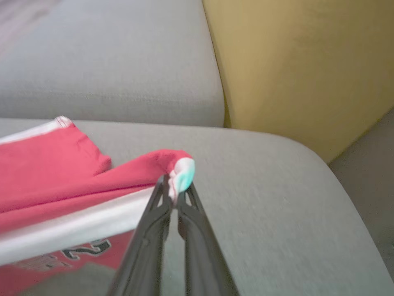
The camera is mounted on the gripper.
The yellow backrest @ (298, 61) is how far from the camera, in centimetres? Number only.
37.7
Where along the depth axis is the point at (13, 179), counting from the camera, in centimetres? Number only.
20.2
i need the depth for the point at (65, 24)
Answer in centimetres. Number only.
53.1
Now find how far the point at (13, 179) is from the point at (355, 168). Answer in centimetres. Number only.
70.5
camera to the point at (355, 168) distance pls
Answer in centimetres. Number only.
55.4
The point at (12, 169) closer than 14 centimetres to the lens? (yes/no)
no
